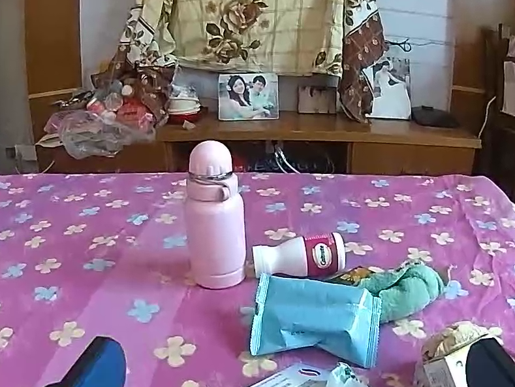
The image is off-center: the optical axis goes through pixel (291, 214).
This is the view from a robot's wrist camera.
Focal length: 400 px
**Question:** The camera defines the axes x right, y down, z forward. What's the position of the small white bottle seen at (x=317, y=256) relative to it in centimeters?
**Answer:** (2.9, 3.6, 47.7)

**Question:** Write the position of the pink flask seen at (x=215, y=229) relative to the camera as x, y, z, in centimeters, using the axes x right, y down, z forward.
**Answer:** (-8.6, 0.4, 44.0)

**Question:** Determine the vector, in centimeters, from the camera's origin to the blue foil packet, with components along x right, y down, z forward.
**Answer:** (0.2, 8.3, 38.3)

